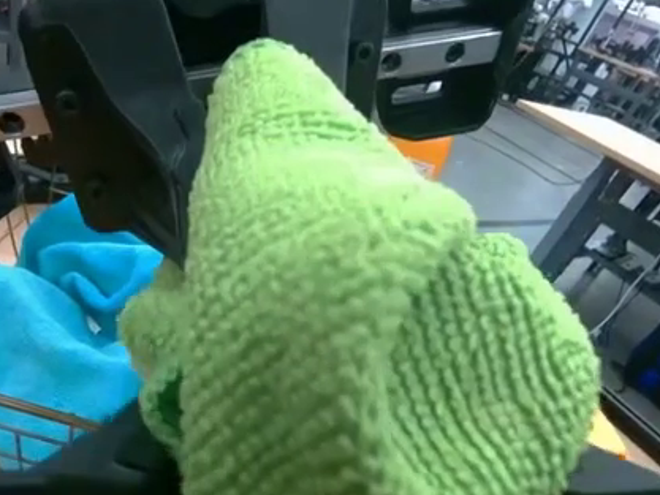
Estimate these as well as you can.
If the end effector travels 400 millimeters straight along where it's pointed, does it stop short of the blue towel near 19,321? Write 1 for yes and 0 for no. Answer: 0
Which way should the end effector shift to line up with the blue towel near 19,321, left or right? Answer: Left
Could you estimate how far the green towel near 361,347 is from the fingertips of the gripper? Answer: Around 0.060 meters
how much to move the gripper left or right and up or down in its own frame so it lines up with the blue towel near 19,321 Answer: 0.170 meters to the left, then 0.084 meters down
